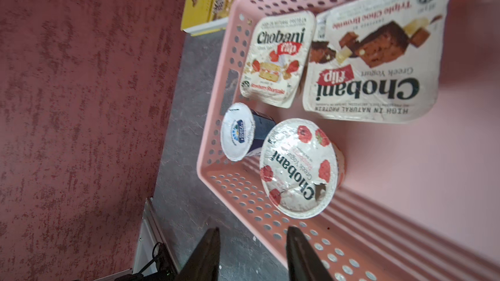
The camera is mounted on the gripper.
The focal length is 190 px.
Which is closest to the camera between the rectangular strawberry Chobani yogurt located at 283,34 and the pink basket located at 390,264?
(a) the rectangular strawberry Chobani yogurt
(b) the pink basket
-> b
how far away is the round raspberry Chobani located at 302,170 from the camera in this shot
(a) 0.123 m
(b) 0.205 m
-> b
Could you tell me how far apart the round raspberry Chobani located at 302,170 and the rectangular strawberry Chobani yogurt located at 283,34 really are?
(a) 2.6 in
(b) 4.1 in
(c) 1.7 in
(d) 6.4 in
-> d
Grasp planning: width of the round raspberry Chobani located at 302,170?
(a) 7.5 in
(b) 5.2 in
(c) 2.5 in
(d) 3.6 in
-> d
